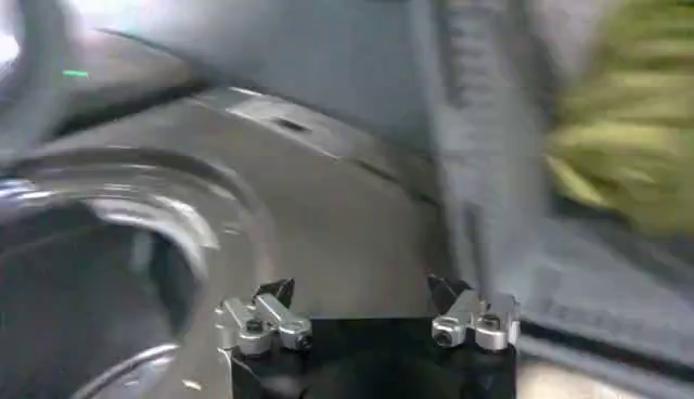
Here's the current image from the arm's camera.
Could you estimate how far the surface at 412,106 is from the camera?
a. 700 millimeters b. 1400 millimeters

a.

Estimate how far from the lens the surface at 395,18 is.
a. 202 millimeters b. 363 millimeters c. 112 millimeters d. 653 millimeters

d.

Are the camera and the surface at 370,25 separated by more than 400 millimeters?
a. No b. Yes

b.

